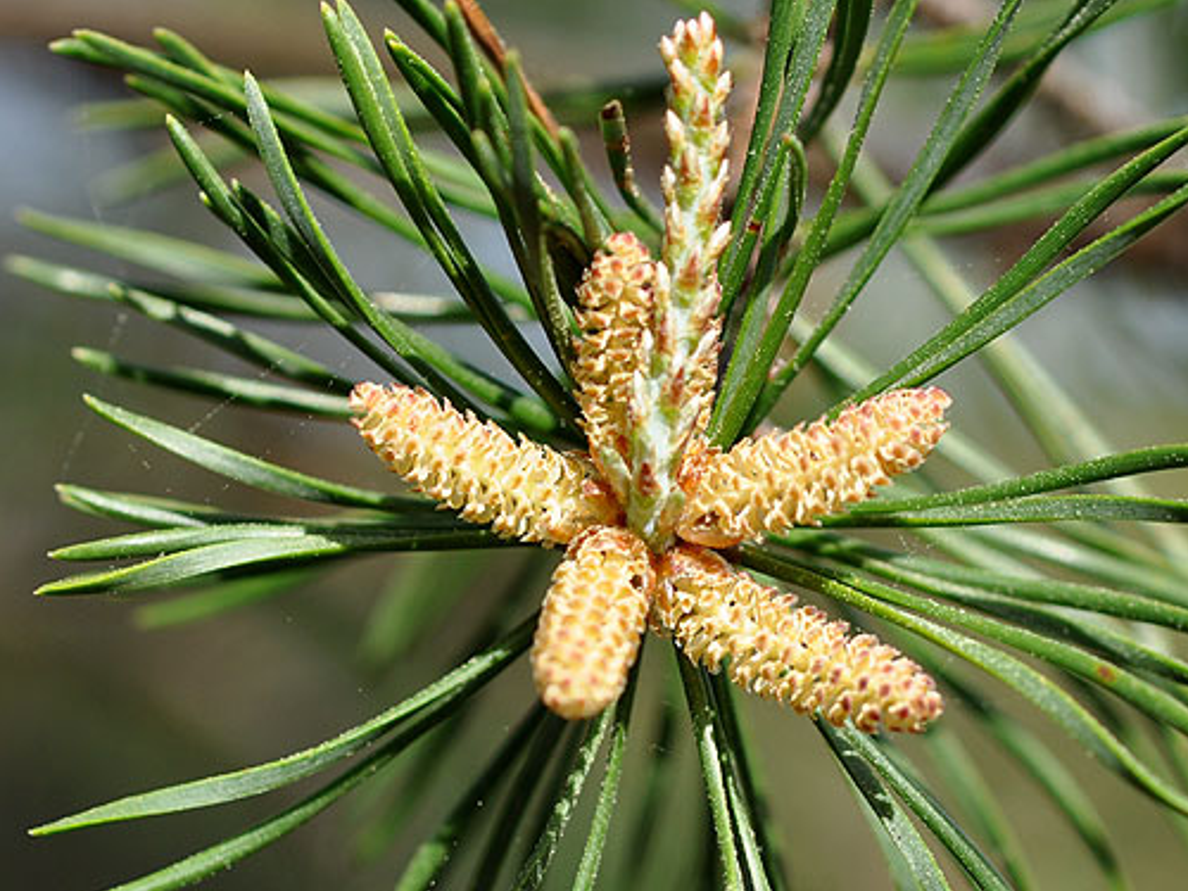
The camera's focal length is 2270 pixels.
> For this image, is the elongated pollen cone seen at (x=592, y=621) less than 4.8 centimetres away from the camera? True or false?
false
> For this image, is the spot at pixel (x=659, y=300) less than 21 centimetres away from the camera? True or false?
true
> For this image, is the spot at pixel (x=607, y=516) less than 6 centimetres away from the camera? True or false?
false
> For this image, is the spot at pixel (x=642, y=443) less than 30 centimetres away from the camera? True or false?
true
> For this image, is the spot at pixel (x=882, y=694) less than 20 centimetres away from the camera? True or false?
true
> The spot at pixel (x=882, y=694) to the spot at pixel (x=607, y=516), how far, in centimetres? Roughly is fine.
2
